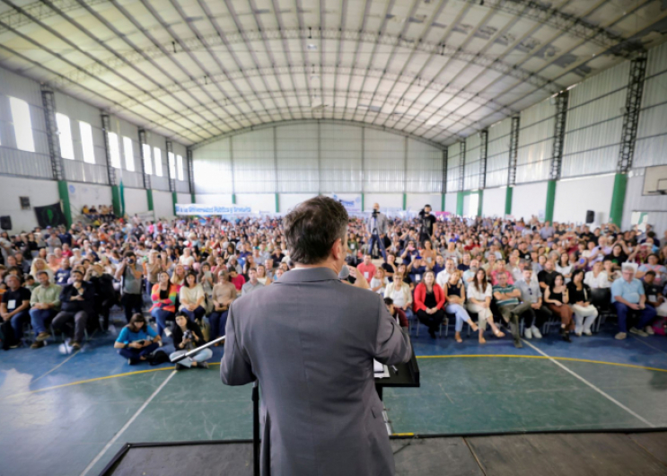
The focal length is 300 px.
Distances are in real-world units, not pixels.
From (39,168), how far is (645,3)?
23.9m

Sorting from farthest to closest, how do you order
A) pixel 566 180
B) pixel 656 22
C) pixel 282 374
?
1. pixel 566 180
2. pixel 656 22
3. pixel 282 374

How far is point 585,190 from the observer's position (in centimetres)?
1406

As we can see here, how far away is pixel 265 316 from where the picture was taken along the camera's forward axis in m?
0.91

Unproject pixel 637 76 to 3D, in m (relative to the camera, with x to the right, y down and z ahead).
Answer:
(11.92, -6.31, 11.56)

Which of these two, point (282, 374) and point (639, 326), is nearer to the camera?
point (282, 374)

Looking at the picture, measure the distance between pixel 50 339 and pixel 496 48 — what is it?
1730 cm

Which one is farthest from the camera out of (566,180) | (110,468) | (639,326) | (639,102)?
(566,180)

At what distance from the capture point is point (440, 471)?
92.1 inches

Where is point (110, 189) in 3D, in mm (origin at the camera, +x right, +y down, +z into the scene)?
(-13659, -2947, 18109)

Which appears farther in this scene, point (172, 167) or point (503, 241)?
point (172, 167)

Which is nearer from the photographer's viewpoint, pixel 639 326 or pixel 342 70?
pixel 639 326

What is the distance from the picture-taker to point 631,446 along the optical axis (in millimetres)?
2512

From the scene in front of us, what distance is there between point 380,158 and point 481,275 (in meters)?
24.2

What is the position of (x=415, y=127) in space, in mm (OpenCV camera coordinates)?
(7053, -9494, 25484)

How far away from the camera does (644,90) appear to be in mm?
11430

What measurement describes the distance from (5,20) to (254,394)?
601 inches

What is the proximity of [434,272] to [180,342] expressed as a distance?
16.5 feet

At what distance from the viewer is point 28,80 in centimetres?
1309

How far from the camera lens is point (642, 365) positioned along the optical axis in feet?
13.4

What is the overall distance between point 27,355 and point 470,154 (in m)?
27.5

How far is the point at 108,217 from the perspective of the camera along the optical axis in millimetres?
16969

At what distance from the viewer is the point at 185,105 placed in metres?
19.5
